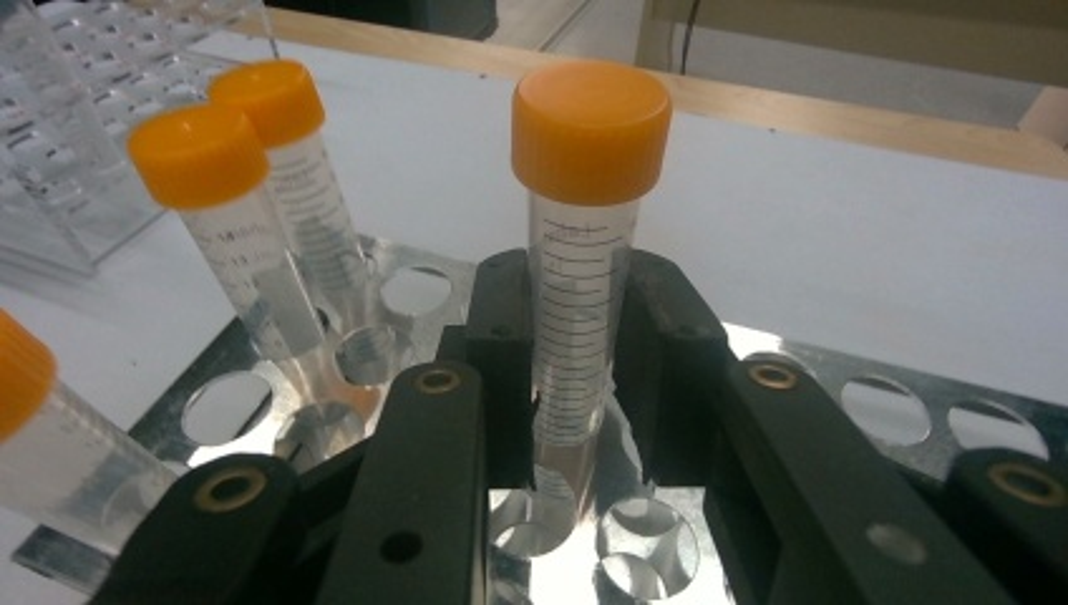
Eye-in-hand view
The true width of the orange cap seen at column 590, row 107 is 0.7 inches.
